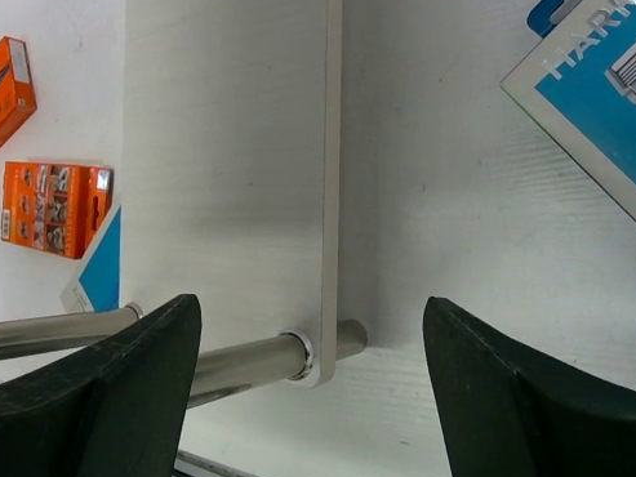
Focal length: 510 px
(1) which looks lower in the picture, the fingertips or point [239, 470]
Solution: Point [239, 470].
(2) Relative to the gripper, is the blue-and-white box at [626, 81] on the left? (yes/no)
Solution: No.
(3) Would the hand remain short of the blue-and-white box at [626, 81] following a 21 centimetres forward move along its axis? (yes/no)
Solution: No.
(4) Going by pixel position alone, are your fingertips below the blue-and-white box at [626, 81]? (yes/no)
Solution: Yes.
